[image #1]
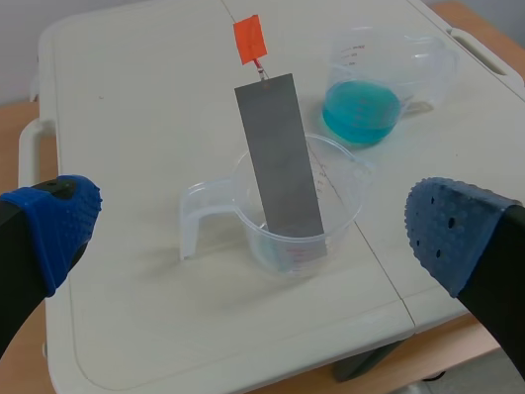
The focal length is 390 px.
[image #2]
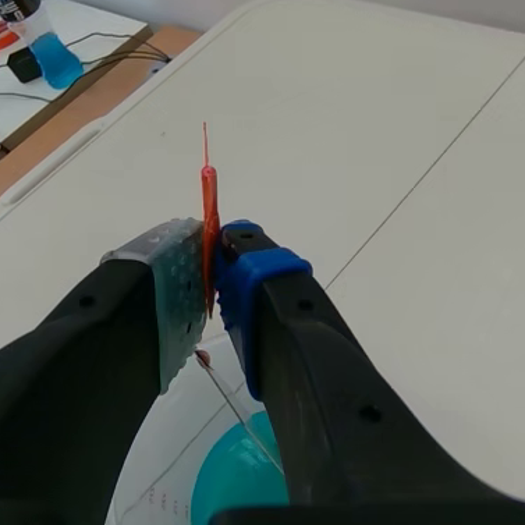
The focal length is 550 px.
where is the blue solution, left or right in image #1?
right
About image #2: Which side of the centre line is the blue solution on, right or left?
left
